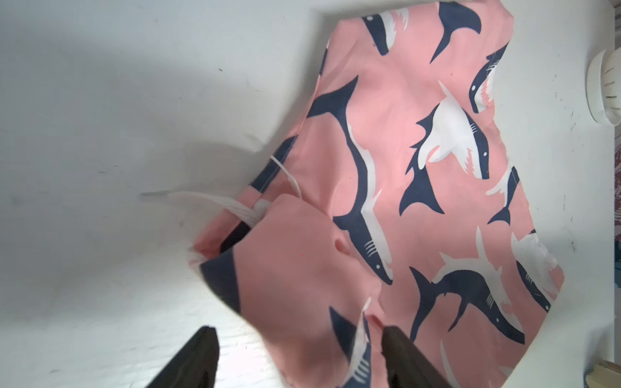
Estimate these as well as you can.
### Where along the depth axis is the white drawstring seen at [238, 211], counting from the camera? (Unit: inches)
5 in.

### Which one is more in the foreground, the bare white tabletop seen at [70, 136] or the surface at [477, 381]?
The bare white tabletop seen at [70, 136].

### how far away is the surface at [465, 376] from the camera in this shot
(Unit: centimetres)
22 cm.

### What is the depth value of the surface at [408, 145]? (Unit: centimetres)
20 cm.

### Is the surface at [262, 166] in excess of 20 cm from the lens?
No.

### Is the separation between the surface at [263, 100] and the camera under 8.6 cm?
No.

